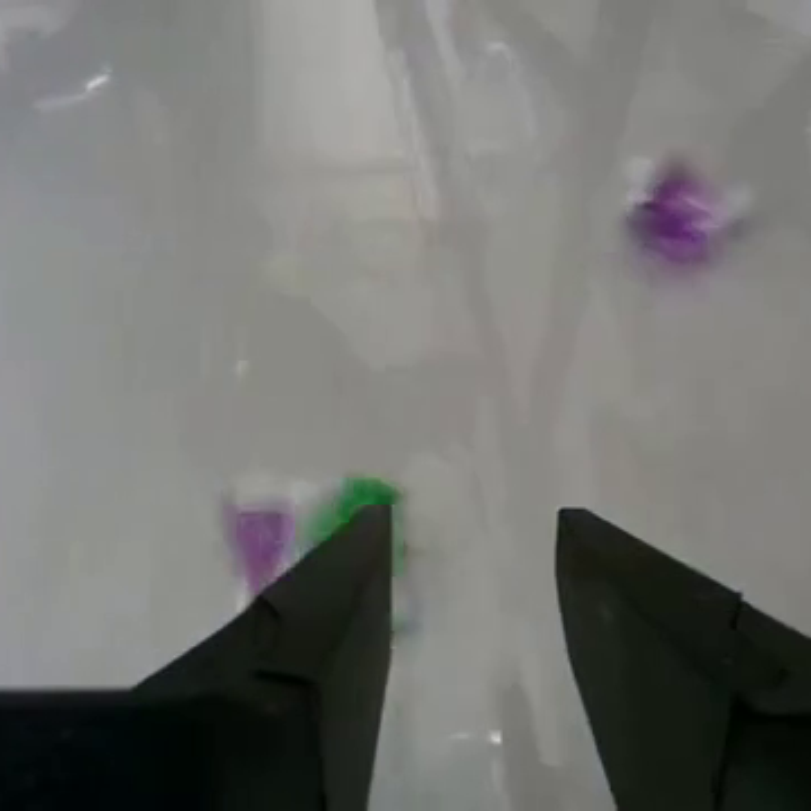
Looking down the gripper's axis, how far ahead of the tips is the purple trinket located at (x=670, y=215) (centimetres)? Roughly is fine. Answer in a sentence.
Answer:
Depth-wise, along the approach, the purple trinket located at (x=670, y=215) lies in front of the fingers by 12 cm.
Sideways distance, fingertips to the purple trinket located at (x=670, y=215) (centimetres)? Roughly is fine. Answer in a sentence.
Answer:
Seen from the wrist camera, the purple trinket located at (x=670, y=215) is offset from the fingertips by 7 cm right.
